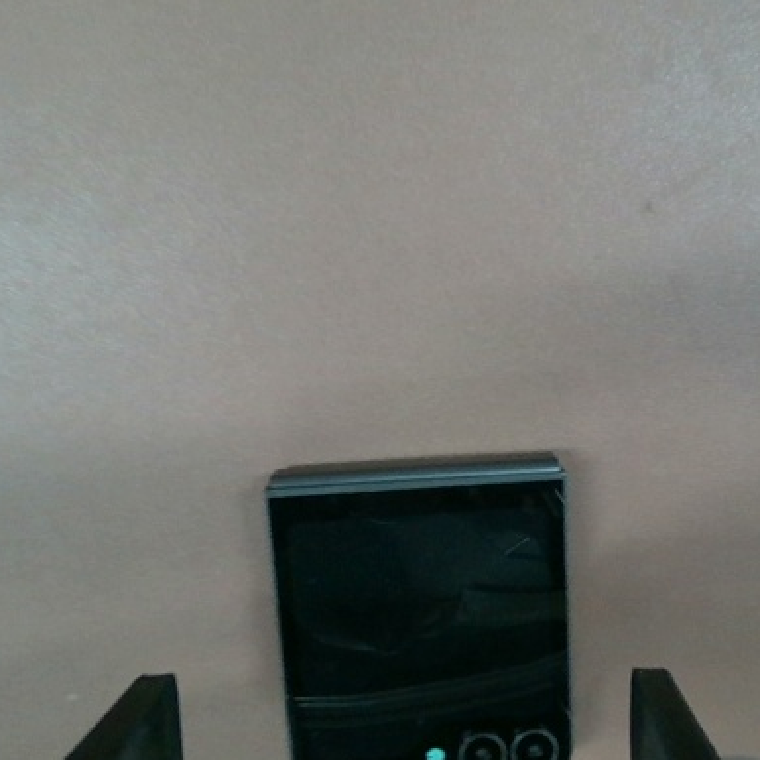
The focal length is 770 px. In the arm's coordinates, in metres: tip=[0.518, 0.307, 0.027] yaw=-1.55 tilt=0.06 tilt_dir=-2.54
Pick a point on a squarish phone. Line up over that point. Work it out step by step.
Squarish phone: pixel (422, 627)
Where the gripper would land: (411, 641)
Gap right in the picture ≈ 0.003 m
Gap up in the picture ≈ 0.004 m
Picture right, in the arm's axes = (cos(yaw), sin(yaw)) = (cos(-1.55), sin(-1.55)) = (0.021, -1.000)
Picture up, in the arm's axes = (-sin(yaw), cos(yaw)) = (1.000, 0.021)
Move = gap right · picture right + gap up · picture up = 0.003 · (0.021, -1.000) + 0.004 · (1.000, 0.021) = (0.004, -0.003) m
Target = tip + move = (0.518, 0.307) + (0.004, -0.003) = (0.522, 0.304) m
Distance to move = √(0.004² + (-0.003)²) = 0.005 m
Lined up to begin with (within 0.02 m)? 0.005 < 0.02, so yes
